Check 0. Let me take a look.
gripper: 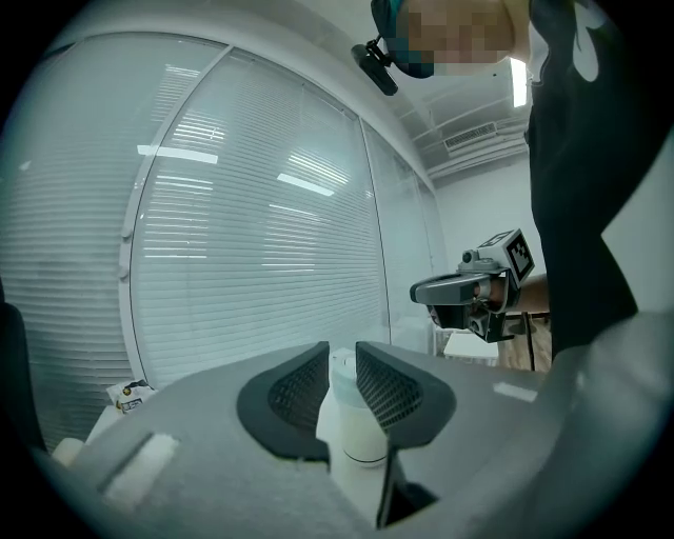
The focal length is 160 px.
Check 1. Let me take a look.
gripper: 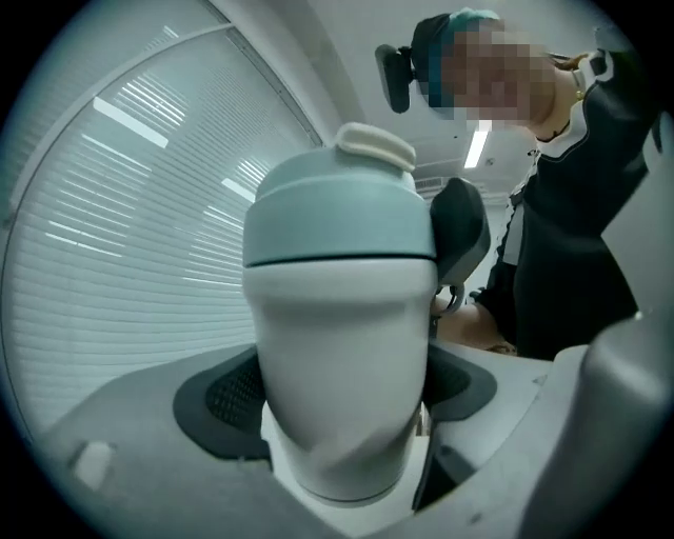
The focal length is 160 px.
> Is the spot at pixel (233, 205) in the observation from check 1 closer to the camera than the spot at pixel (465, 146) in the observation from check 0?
Yes.
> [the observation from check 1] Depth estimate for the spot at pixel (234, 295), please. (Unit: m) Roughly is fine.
0.4
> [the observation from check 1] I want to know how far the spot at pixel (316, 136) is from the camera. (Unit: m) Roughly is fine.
1.0
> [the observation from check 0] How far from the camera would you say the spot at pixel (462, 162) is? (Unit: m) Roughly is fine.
1.9
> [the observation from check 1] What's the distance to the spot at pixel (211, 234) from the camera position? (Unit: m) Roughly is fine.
0.4
